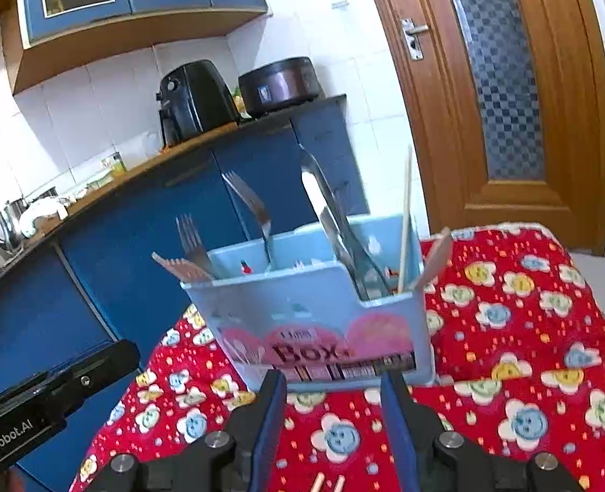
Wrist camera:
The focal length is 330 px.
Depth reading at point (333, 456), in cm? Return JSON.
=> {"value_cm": 21.3}
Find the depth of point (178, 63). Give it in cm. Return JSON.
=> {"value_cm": 124.8}
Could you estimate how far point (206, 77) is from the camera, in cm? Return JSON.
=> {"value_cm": 99.2}
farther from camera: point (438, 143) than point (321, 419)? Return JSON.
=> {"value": true}
